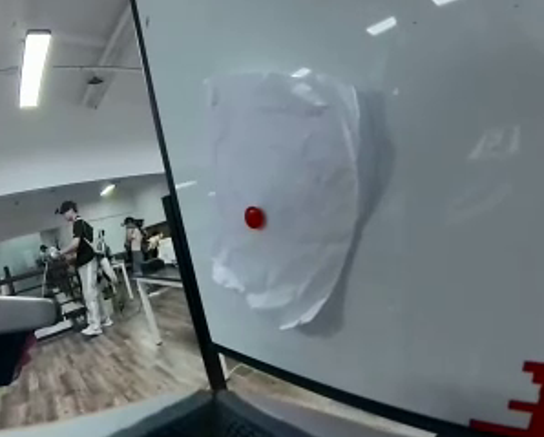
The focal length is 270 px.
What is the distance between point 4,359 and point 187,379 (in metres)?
1.96

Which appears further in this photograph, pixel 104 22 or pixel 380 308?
pixel 104 22

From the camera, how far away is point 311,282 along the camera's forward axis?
31.7cm

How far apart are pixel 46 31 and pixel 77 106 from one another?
2.29 metres

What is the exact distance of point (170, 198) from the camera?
52.3cm

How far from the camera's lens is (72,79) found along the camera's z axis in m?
3.11

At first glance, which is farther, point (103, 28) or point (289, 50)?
point (103, 28)

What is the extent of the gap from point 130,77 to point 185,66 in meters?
4.19

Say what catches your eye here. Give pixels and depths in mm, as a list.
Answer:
- paper (285, 194): 330 mm

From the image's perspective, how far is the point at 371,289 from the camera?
0.908 feet

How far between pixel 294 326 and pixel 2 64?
4233 millimetres

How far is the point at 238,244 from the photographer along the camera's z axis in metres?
0.40

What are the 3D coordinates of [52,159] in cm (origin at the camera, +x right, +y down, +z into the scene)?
(-316.3, -96.7, 325.7)

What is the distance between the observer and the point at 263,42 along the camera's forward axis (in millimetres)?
313

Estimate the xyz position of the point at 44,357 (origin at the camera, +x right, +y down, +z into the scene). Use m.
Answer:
(-2.629, 1.599, 2.285)

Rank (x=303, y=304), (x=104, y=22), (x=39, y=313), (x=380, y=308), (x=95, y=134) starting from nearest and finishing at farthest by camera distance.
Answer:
(x=39, y=313) → (x=380, y=308) → (x=303, y=304) → (x=104, y=22) → (x=95, y=134)

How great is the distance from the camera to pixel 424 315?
0.791 feet

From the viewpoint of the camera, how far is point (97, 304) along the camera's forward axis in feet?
9.83
